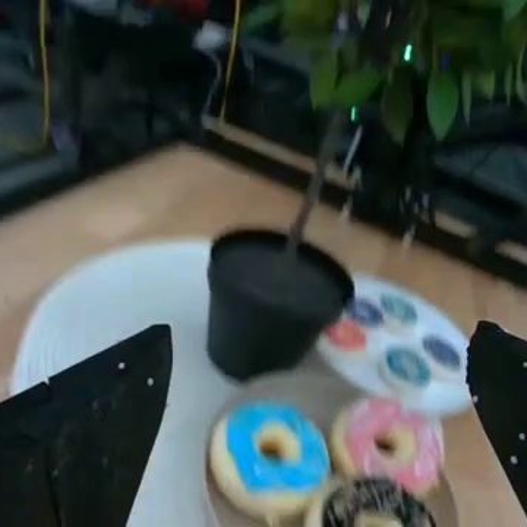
Please find the distance between the chocolate-iced donut located at (368, 502) and the gripper's fingertips.
[A] 16 in
[B] 5 in
[C] 9 in
[D] 30 in
-> C
How much farther forward along the gripper's axis is the light blue donut located at (267, 475) than the fingertips?
[A] 11 in
[B] 5 in
[C] 8 in
[D] 4 in
-> B
Which way to the light blue donut located at (267, 475) from the tool tip, left or right?
[A] left
[B] right
-> A
